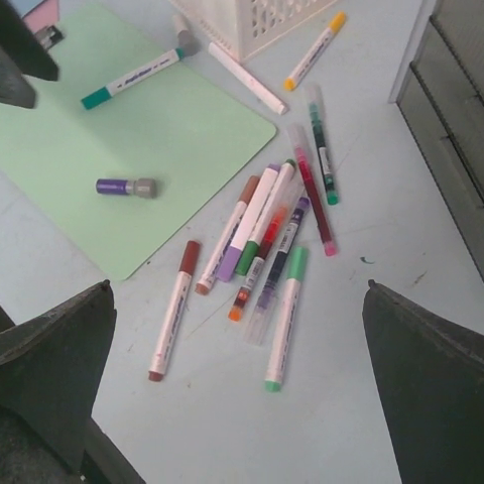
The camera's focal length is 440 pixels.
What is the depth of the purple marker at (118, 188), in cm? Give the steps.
Actual span: about 5.8 cm
Opposite edges: (96, 188), (155, 188)
Span in the image = 155 - 96 = 59 px
Depth = focal length * actual span / span in the image = 440 * 5.8 / 59 = 43.3 cm
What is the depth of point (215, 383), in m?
0.35
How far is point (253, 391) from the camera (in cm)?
34.3
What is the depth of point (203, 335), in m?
0.36
